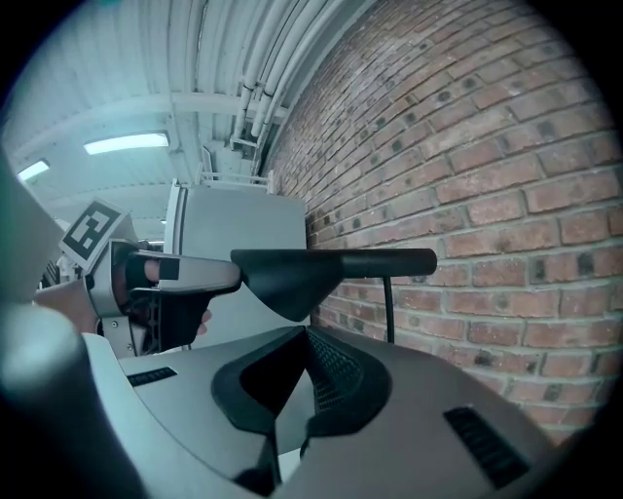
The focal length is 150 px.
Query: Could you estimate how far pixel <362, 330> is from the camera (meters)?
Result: 0.434 meters
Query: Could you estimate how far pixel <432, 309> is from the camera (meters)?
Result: 0.261 meters
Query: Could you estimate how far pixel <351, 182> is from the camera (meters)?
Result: 0.479 meters
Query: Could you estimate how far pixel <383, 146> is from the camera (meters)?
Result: 0.355 meters
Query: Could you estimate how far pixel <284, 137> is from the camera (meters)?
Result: 1.114 meters
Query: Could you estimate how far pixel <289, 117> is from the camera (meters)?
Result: 1.027 meters
